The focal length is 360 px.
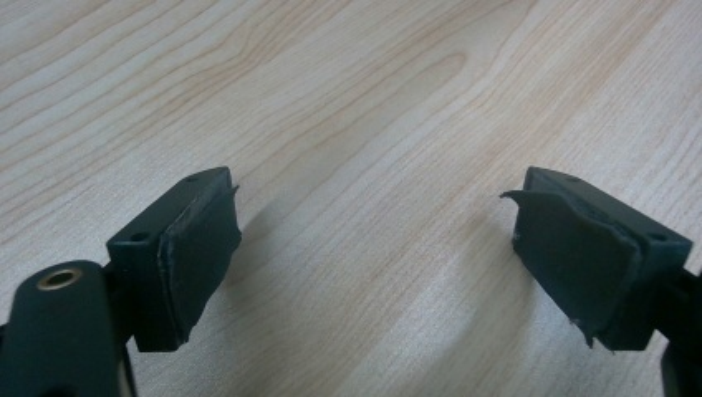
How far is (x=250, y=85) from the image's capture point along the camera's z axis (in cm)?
12.9

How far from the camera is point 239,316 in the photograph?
10.0 cm

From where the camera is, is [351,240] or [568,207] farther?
[351,240]

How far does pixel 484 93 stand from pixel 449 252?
6.0cm

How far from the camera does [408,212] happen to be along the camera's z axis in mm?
111

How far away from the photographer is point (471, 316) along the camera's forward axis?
10.0 centimetres

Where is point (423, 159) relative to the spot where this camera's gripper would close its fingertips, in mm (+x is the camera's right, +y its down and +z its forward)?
(14, -20, 4)

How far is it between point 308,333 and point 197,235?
0.141ft

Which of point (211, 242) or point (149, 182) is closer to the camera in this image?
point (211, 242)

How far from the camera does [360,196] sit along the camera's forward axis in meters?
0.113

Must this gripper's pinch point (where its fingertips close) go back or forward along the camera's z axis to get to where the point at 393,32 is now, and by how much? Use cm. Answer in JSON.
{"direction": "forward", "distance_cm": 2.5}

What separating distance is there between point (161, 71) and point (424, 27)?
101 millimetres

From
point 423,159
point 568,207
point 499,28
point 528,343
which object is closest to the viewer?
point 568,207

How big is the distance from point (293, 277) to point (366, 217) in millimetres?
28

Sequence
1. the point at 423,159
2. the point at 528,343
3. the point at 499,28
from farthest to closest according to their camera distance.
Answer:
the point at 499,28 → the point at 423,159 → the point at 528,343

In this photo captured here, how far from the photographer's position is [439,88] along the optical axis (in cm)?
12.8

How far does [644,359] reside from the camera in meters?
0.082

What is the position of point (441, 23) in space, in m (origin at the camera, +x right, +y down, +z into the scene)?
(0.035, -0.069, 0.141)

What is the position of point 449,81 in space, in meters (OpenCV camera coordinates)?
(0.035, -0.042, 0.130)

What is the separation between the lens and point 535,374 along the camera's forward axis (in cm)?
9.4

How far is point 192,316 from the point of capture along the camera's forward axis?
0.071 metres

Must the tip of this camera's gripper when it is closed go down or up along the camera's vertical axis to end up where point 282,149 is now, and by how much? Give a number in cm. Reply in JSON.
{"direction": "up", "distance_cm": 2.4}

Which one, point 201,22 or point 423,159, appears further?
point 201,22

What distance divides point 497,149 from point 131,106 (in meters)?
0.127

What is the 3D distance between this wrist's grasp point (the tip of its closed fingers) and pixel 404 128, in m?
0.034

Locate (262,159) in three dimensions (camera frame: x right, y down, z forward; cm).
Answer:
(-2.9, -1.3, 11.8)

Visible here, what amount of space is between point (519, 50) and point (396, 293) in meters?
0.103
